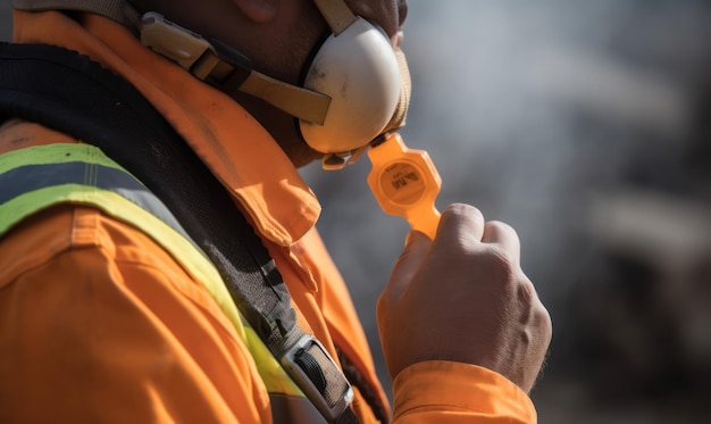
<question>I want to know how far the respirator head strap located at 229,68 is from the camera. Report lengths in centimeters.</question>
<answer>83.1 centimeters.</answer>
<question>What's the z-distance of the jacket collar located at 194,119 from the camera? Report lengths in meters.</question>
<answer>0.807 meters.</answer>
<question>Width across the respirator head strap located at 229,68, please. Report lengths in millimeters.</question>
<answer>23 millimeters.</answer>
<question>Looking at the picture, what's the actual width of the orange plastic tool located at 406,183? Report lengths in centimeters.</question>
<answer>4.4 centimeters.</answer>
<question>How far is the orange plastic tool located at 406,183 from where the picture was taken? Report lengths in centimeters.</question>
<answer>96.2 centimeters.</answer>
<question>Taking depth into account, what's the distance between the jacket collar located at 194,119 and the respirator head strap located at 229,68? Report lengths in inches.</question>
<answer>1.7 inches.</answer>
